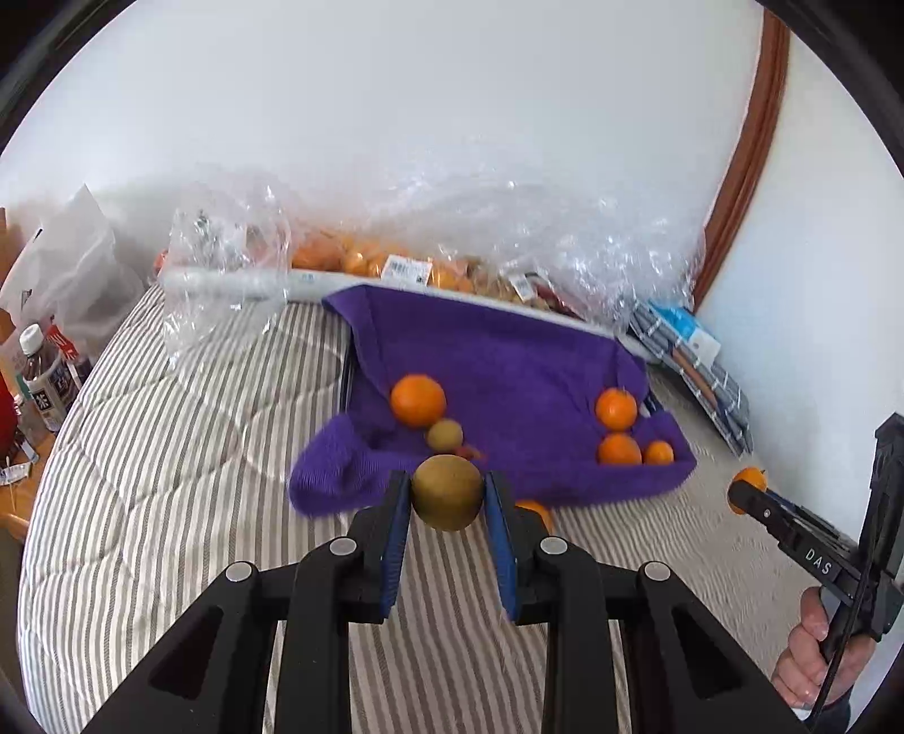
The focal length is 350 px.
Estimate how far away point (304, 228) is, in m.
0.390
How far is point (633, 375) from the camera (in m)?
0.375
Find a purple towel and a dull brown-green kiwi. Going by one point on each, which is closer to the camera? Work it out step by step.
Purple towel: pixel (522, 383), depth ≈ 33.6 cm
Dull brown-green kiwi: pixel (447, 485), depth ≈ 11.2 cm
Depths: 11.2 < 33.6
Closer: dull brown-green kiwi
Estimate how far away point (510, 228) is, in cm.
44.6
